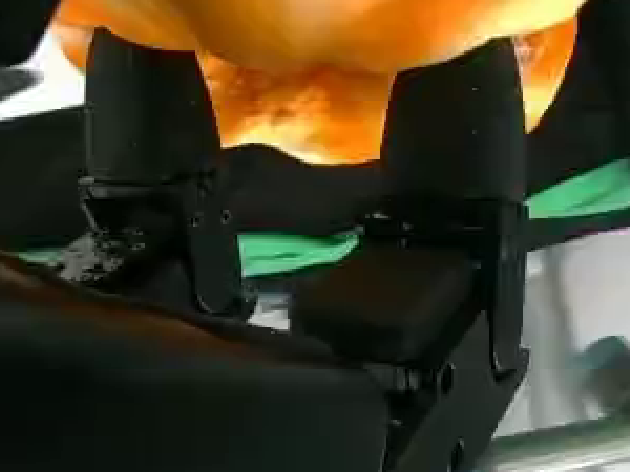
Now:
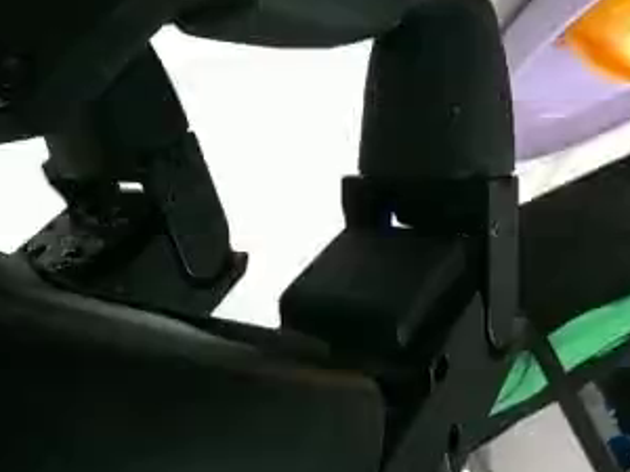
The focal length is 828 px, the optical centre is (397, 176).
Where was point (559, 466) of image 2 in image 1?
[629, 288]
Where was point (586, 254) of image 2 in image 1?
out of view
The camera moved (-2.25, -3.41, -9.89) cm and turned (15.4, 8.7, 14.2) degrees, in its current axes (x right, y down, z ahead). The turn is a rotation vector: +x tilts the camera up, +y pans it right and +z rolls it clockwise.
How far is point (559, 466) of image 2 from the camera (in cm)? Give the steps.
Same point in image 1: (629, 288)
Lens distortion: small
Without the rotation = (629, 288) rotated by (-15.4, -8.7, -14.2) degrees = (558, 470)
Shift in y = 470 - 466 = 4 px, too small to triangulate
Estimated depth ~ 187.6 cm
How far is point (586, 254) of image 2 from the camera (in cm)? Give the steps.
Same point in image 1: out of view, so can't triangulate
Estimated depth ~ 94.3 cm
